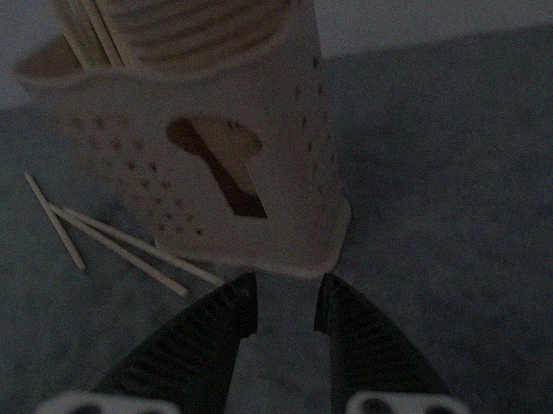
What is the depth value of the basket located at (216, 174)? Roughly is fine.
222 millimetres

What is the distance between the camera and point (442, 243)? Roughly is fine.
245 millimetres

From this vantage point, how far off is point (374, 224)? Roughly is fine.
266 millimetres

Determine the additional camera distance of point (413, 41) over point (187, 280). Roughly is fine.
152 millimetres

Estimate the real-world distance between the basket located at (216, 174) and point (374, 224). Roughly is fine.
114 millimetres

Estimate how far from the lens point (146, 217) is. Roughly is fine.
269 millimetres

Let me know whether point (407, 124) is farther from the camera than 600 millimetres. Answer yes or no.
no

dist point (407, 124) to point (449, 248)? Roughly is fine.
130 millimetres

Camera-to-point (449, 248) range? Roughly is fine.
241 millimetres

